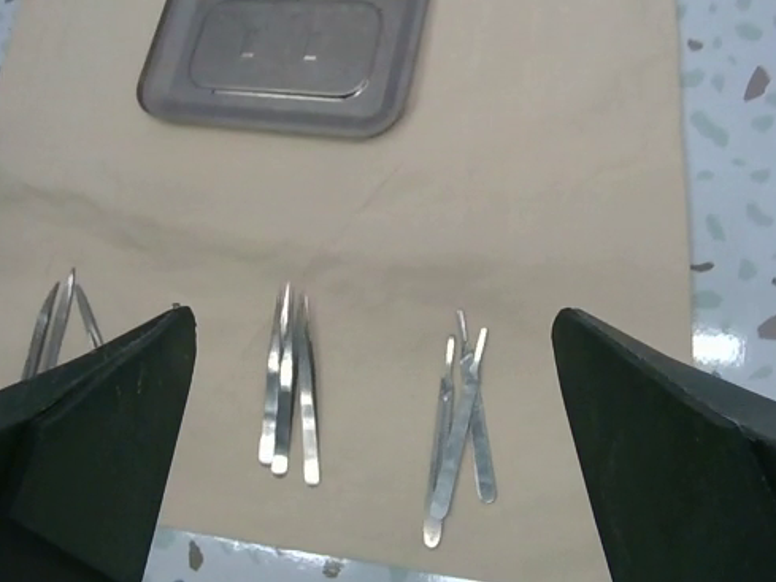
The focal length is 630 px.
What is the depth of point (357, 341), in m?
0.442
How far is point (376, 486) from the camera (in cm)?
41.3
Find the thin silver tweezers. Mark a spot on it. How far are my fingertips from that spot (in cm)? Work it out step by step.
Where the fingertips would meet: at (373, 324), depth: about 14.9 cm
Thin silver tweezers: at (291, 346), depth: about 45.2 cm
Forward = object depth - fingertip depth = 45.2 - 14.9 = 30.3 cm
Right of the fingertips: about -6.2 cm
Down from the fingertips: about 5.2 cm
Total distance = sqrt(forward^2 + right^2 + down^2) = sqrt(30.3^2 + (-6.2)^2 + 5.2^2) = 31.4 cm
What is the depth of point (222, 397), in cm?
45.7
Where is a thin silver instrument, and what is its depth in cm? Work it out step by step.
Position in the image: (470, 386)
Opposite edges: (436, 518), (484, 328)
Size in pixels = sqrt((484 - 436)^2 + (518 - 328)^2) = 196 px
Real size: about 12.5 cm
Distance = focal length * real size / size in pixels = 630 * 12.5 / 196 = 40.2 cm
